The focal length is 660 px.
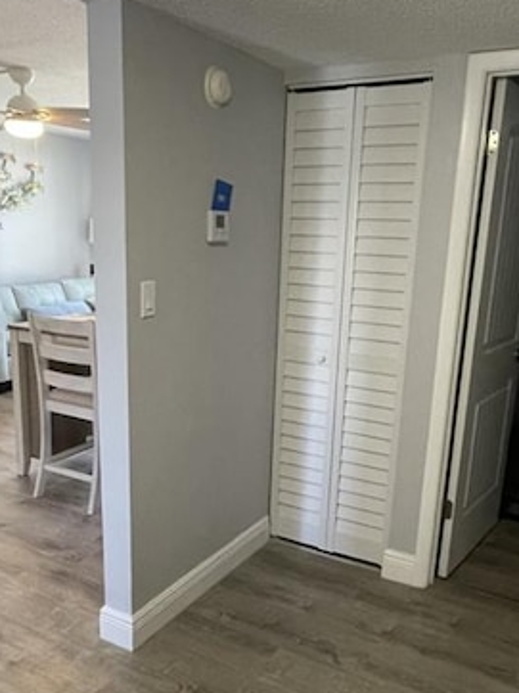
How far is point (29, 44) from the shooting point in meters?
3.56

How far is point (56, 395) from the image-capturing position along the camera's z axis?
3483 millimetres

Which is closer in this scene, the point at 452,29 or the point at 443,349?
the point at 452,29

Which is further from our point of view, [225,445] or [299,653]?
[225,445]

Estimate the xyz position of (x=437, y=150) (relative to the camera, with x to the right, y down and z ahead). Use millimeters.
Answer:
(663, -722, 2595)

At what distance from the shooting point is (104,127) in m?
2.01

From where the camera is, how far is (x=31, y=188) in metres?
6.54

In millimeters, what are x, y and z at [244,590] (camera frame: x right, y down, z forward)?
(-69, 1032, 2678)

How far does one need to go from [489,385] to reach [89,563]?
1930 mm

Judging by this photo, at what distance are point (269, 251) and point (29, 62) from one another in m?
2.14

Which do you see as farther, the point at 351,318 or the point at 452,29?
the point at 351,318

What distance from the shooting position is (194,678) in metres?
2.11

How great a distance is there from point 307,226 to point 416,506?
1280 millimetres

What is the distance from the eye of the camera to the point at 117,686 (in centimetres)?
206

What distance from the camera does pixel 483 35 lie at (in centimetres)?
230

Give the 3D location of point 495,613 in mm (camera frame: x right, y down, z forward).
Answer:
(929, 1070, 2566)

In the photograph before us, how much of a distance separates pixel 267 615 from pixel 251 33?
2102 mm

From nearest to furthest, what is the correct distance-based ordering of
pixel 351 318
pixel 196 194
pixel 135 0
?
1. pixel 135 0
2. pixel 196 194
3. pixel 351 318

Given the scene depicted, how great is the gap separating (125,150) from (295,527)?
1901 millimetres

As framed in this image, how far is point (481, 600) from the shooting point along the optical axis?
266cm

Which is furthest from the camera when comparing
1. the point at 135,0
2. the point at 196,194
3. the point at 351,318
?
the point at 351,318

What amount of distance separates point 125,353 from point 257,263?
2.94 ft

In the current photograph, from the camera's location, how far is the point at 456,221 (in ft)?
8.40
